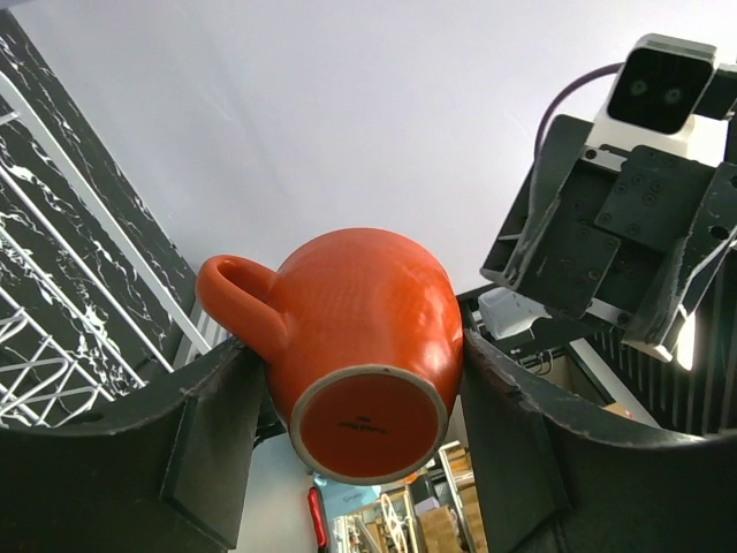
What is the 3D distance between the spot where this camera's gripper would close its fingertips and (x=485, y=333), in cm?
47.7

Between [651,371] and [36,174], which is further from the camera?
[651,371]

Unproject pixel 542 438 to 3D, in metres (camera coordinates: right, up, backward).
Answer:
(0.030, -0.028, -0.078)

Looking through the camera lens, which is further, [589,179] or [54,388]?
[54,388]

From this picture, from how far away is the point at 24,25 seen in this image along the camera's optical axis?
0.523 metres

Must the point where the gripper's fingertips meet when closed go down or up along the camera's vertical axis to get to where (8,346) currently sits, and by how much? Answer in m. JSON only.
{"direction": "down", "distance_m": 0.031}

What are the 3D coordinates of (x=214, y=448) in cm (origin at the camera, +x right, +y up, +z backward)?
(-3.3, -3.5, -9.4)

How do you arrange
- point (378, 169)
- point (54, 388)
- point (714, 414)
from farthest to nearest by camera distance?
1. point (714, 414)
2. point (378, 169)
3. point (54, 388)

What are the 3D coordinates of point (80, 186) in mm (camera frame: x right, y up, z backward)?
(-202, 66, -309)

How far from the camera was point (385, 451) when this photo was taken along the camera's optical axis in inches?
4.34

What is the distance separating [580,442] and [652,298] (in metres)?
0.158

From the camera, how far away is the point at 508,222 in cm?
25.6

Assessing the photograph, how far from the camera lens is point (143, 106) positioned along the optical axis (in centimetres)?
63.8

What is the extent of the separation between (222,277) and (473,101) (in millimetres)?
665

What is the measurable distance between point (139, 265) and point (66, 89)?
368mm

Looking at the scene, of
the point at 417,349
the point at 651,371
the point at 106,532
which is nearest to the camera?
the point at 106,532

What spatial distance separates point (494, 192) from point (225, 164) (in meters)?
0.453

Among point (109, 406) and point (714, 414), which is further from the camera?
point (714, 414)

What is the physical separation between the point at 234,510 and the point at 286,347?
0.042 meters

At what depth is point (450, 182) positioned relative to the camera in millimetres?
763

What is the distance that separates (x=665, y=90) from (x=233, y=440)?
27.3 cm

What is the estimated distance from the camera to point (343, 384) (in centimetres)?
10.1

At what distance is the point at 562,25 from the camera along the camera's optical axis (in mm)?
649

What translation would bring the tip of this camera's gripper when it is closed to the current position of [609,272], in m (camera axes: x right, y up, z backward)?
(0.137, 0.024, -0.102)

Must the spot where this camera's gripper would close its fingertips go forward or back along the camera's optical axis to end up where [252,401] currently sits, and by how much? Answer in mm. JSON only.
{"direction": "back", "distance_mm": 25}

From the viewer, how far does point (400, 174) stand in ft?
2.439

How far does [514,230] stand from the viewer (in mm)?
252
